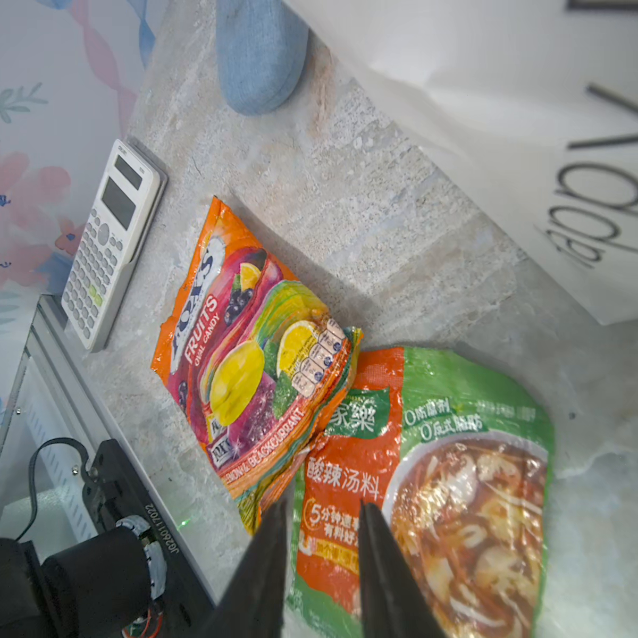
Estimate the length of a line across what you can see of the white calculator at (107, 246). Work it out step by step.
True size ≈ 16.5 cm
Edge pixels: (76, 331), (142, 157)
Size in pixels = sqrt((142 - 76)^2 + (331 - 157)^2) = 186 px
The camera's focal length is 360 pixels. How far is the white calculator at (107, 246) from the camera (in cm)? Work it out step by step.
Depth = focal length * true size / size in pixels = 360 * 16.5 / 186 = 31.9 cm
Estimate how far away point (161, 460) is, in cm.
28.8
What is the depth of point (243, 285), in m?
0.210
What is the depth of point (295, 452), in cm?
18.9
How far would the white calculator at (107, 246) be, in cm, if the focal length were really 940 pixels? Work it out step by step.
Depth = focal length * true size / size in pixels = 940 * 16.5 / 186 = 83.4 cm
